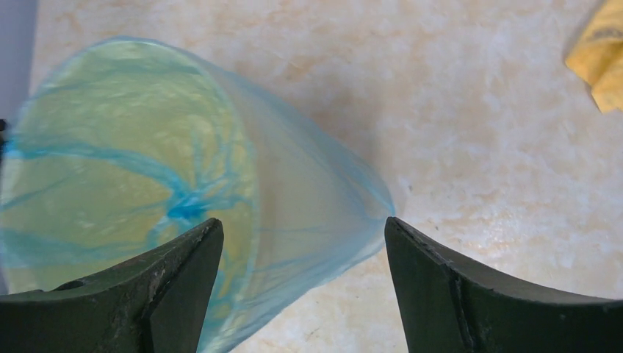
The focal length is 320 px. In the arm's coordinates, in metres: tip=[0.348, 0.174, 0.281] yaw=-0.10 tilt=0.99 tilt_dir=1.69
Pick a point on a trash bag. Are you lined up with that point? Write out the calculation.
Trash bag: pixel (154, 146)
Spot straight below the gripper: (370, 213)
Offset right in the image: about -0.194 m
Offset up in the image: about 0.066 m
Image right, in the arm's axes = (cos(yaw), sin(yaw)) = (cos(-0.10), sin(-0.10)) = (0.995, -0.100)
Image up, in the arm's axes = (-sin(yaw), cos(yaw)) = (0.100, 0.995)
Move = offset right * image right + offset up * image up = -0.194 * (0.995, -0.100) + 0.066 * (0.100, 0.995) = (-0.186, 0.085) m
Goal = tip + move = (0.348, 0.174) + (-0.186, 0.085) = (0.162, 0.259) m
Distance to move = sqrt((-0.186)^2 + 0.085^2) = 0.205 m
Lined up (within 0.02 m)? 0.205 >= 0.02, so no
